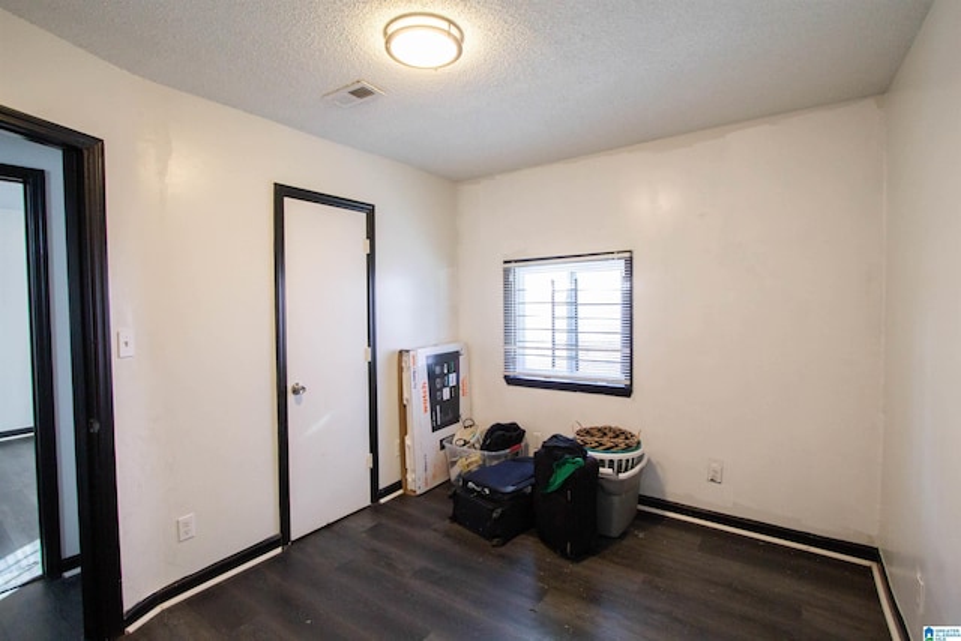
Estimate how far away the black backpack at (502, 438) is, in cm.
328.7
